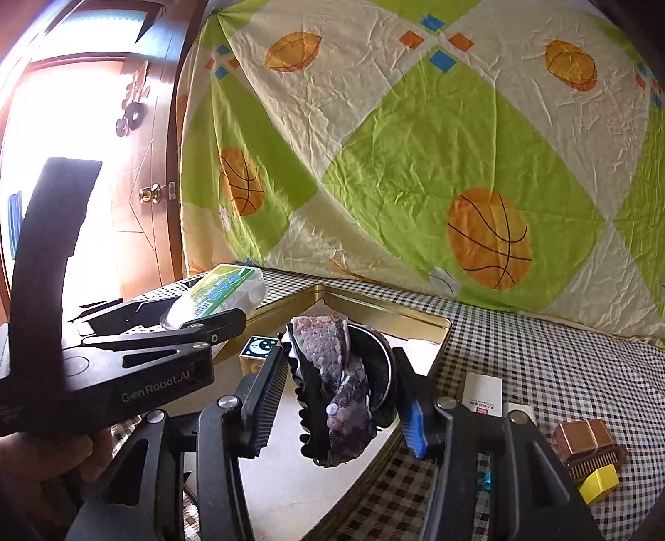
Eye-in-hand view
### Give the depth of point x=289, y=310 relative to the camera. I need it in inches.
13 in

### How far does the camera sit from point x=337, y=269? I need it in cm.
52 cm

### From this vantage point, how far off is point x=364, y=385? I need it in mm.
93 mm

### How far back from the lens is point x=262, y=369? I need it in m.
0.09 m

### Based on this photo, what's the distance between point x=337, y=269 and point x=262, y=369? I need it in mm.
428 mm

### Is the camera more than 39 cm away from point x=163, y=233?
Yes

